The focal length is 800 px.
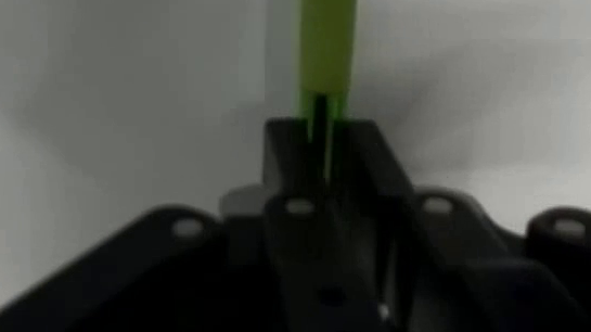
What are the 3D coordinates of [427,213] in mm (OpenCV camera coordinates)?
(20, 7, 132)

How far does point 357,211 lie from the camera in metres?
0.15

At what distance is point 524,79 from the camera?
184 millimetres

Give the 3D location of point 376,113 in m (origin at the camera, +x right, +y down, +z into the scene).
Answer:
(0.018, -0.012, 0.181)

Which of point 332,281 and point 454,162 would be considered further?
point 454,162

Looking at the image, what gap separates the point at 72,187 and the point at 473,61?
0.09 m

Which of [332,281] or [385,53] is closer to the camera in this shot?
[332,281]

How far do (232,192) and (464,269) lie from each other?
0.08 m

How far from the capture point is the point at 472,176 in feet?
0.62

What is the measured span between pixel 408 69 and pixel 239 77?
3.7cm

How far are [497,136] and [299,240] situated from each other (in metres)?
0.08

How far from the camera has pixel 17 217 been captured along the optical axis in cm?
17.9

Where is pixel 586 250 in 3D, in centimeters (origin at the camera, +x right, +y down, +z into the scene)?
(4.1, 1.2, 12.4)

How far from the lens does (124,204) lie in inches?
7.14

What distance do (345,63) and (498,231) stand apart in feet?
0.15

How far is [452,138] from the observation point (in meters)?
0.19

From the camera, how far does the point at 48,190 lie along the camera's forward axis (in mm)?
178

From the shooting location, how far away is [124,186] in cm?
18.0

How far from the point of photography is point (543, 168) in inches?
7.55

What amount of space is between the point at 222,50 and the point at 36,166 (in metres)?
0.05
